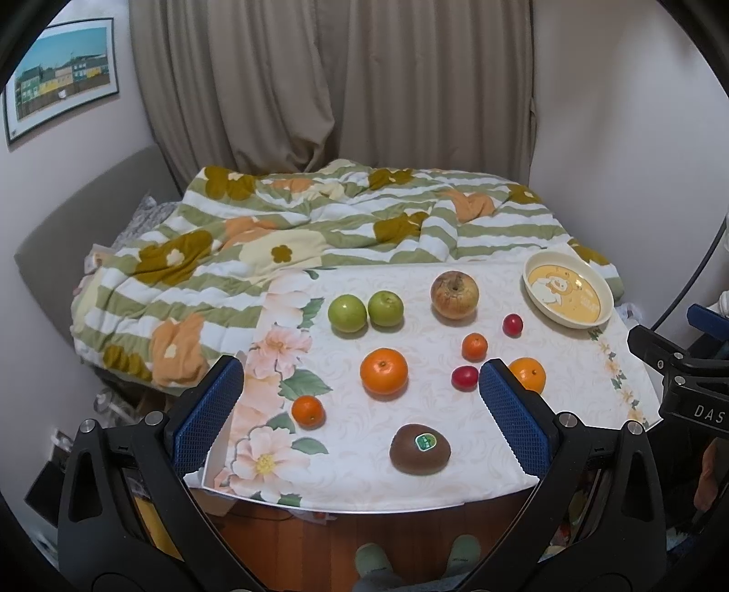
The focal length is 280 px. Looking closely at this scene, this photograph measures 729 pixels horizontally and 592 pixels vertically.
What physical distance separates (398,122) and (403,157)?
0.208 meters

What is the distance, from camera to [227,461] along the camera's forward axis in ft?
0.843

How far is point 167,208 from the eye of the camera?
1.102 metres

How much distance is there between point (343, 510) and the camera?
8.34 inches

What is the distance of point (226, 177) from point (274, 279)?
2.669ft

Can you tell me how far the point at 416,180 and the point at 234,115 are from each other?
0.983 metres

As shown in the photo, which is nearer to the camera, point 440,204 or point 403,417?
point 403,417

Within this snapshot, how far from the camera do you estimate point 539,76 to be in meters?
0.941

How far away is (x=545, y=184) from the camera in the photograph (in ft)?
3.895

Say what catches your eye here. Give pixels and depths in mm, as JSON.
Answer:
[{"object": "worktop", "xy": [410, 482], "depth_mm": 241}, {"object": "brown kiwi", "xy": [419, 448], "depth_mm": 237}, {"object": "small mandarin", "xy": [474, 347], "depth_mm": 345}]

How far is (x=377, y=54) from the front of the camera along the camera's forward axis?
1.083 m

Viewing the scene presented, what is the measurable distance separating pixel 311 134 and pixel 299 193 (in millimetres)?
379

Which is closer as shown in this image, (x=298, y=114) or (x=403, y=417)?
(x=403, y=417)

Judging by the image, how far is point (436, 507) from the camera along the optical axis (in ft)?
0.695

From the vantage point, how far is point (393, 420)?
30.4cm

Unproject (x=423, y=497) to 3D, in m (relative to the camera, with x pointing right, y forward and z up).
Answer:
(0.065, 0.225, -0.230)

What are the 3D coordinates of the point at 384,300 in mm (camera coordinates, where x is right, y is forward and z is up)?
(30, 392, -30)
